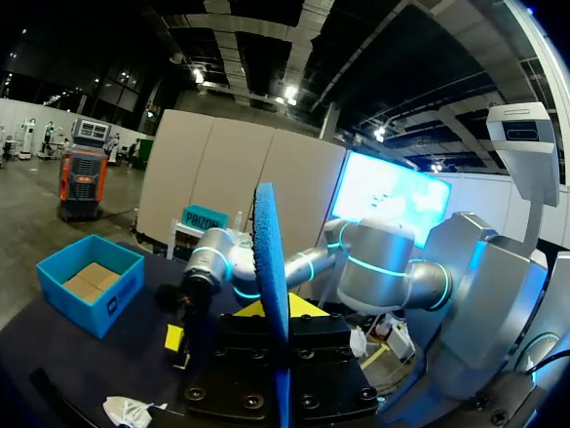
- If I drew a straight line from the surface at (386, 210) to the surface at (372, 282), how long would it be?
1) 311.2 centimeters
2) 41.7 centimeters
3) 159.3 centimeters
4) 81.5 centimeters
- 3
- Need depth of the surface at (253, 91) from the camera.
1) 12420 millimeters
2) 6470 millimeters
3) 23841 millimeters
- 2
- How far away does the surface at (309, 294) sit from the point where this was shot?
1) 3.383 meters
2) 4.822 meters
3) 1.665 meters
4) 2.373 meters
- 4
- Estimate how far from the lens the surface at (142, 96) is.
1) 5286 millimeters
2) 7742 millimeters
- 1
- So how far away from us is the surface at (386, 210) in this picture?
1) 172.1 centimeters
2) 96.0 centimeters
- 1
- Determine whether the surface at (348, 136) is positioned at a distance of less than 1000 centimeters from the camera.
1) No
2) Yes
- 2
